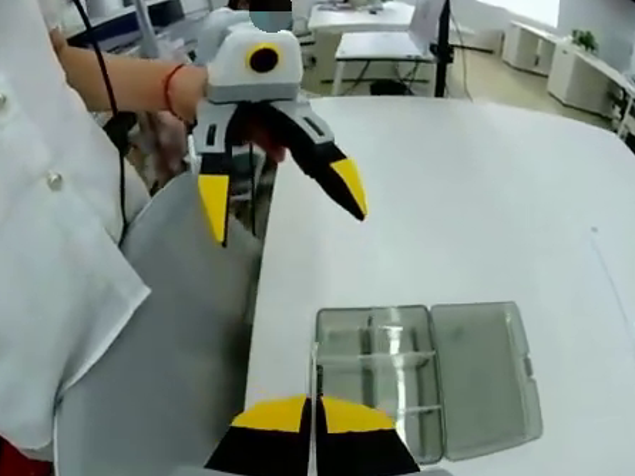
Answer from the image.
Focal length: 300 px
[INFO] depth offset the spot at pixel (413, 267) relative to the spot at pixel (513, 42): -2526 millimeters
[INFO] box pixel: (376, 371)
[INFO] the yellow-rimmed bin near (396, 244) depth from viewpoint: not found
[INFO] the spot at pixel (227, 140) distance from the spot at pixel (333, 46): 3131 millimeters
